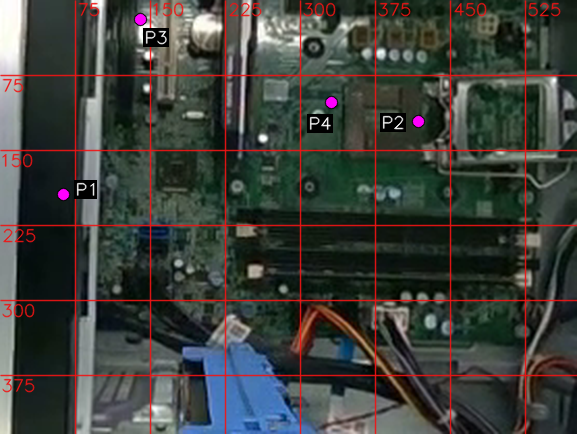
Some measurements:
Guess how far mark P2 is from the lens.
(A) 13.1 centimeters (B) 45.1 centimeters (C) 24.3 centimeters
(B)
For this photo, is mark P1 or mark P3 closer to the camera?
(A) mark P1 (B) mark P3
(A)
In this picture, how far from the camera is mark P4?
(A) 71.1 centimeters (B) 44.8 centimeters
(B)
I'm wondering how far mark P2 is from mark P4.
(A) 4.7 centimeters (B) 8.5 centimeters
(A)
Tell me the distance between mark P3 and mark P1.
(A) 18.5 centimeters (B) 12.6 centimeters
(A)
